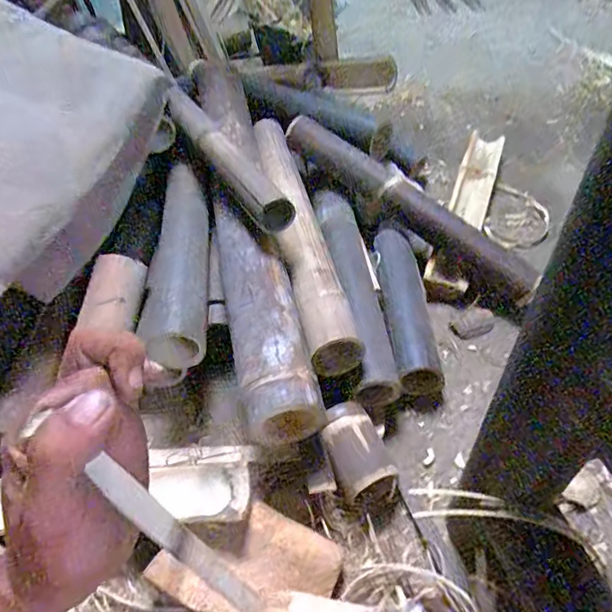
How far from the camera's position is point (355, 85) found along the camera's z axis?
0.974m

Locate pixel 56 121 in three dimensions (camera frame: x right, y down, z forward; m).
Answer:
(-0.385, -0.285, 0.755)

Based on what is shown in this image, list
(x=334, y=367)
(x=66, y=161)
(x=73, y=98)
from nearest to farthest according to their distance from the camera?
(x=334, y=367) → (x=73, y=98) → (x=66, y=161)

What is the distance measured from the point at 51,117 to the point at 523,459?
785mm

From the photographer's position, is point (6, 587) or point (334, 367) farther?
point (334, 367)

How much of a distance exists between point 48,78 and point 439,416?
2.262 feet

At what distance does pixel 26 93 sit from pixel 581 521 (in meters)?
0.895

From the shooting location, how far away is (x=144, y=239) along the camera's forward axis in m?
0.786

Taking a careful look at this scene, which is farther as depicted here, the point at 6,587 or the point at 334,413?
the point at 334,413

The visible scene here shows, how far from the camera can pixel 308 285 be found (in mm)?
621

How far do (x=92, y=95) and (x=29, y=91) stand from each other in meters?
0.086

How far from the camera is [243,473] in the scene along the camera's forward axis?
0.501 m

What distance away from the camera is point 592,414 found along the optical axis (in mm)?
353

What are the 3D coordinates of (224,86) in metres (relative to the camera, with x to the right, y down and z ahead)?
(-0.145, -0.392, 0.876)

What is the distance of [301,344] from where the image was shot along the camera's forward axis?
1.787ft

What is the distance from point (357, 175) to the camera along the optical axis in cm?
80.5

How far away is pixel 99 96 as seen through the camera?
71.5 centimetres

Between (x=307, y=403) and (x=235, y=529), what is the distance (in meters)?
0.148

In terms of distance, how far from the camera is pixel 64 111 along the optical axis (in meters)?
0.740

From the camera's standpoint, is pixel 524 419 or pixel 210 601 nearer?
pixel 524 419

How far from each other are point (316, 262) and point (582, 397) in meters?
0.371

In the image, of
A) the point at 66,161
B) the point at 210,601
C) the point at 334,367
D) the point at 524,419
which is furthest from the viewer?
the point at 66,161

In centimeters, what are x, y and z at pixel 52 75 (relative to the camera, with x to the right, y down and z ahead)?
(-34.3, -31.2, 66.2)
